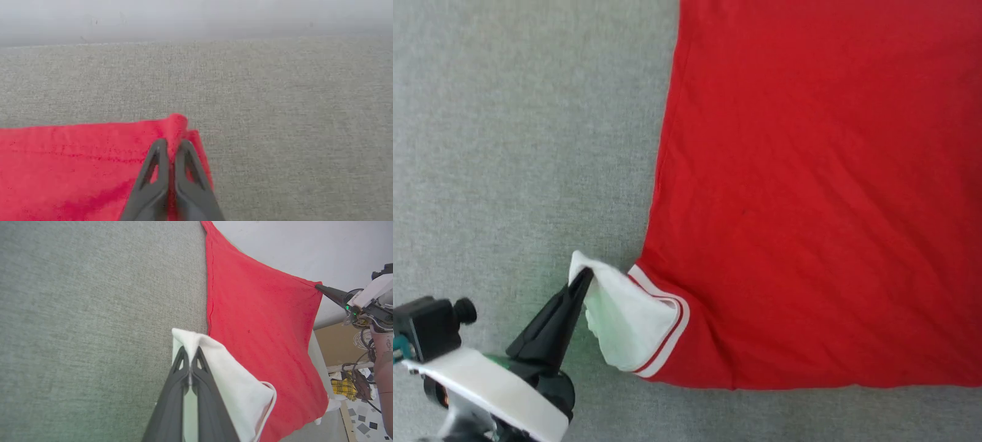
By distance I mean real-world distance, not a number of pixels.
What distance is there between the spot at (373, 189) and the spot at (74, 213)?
0.197 metres
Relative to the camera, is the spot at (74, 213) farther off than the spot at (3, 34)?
no
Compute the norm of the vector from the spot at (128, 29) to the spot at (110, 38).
0.031 metres
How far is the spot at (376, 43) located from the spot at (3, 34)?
0.436 metres
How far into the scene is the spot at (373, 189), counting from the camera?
0.196 metres
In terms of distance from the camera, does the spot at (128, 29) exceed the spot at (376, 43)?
yes
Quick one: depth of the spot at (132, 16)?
0.330 metres
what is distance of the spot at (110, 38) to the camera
0.361 metres
